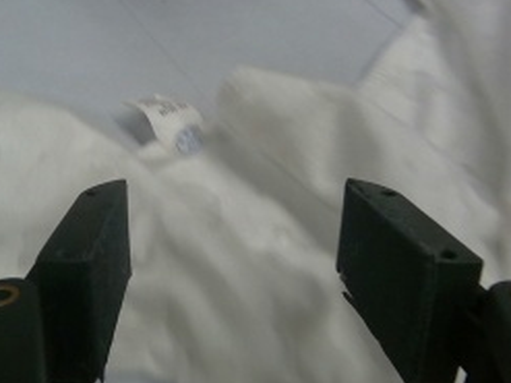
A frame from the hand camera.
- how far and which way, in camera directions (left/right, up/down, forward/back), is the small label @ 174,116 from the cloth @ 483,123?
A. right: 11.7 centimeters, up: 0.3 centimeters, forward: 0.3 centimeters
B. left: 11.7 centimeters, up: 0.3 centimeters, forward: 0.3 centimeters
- B.
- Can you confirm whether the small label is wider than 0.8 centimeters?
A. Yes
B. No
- A.
